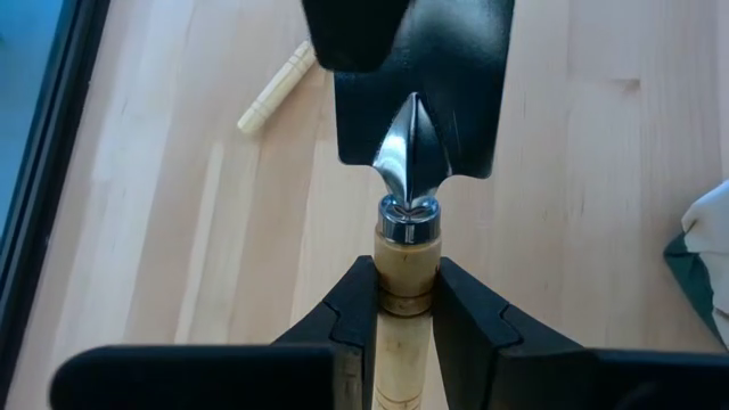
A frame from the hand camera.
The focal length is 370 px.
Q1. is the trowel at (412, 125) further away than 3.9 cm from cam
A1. Yes.

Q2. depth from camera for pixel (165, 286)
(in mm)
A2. Around 305 mm.

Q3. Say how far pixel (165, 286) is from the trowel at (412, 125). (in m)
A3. Around 0.299 m.

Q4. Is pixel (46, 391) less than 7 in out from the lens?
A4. No.

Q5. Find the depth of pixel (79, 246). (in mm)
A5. Around 329 mm.

